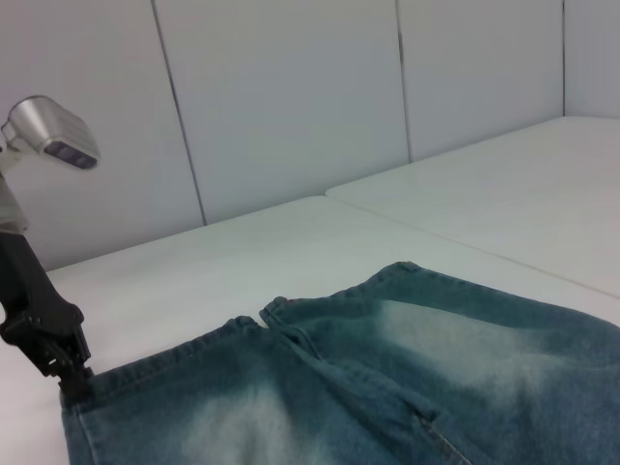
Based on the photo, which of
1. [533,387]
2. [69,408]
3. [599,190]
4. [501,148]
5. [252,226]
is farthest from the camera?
[501,148]

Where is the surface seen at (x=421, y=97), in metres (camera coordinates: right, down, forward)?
(0.188, -0.243, 1.039)

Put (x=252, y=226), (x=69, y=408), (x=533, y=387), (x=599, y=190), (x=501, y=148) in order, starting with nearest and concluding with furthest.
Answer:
1. (x=533, y=387)
2. (x=69, y=408)
3. (x=599, y=190)
4. (x=252, y=226)
5. (x=501, y=148)

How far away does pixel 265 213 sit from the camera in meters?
0.92

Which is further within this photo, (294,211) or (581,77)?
(581,77)

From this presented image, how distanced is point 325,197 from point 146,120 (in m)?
0.30

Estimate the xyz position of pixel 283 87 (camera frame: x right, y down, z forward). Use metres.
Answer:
(-0.051, -0.231, 0.923)

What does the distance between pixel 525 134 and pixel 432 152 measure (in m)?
0.19

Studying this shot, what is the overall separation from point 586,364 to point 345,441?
6.79 inches

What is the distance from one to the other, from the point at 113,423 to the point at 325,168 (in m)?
0.63

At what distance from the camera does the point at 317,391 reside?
0.44 m

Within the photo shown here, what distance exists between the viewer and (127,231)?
2.896ft

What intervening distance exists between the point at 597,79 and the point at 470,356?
0.87m

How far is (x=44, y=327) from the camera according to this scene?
1.544 feet

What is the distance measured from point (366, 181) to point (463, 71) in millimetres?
280

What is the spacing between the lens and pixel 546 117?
1.18m

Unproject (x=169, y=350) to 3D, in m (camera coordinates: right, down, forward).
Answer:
(-0.134, 0.106, 0.538)

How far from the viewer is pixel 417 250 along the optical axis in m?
0.69

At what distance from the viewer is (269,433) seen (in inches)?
16.06

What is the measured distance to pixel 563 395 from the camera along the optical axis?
368 mm

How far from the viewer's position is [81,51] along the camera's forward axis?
788mm

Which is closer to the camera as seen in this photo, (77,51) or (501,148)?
(77,51)

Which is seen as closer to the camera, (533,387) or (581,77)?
(533,387)
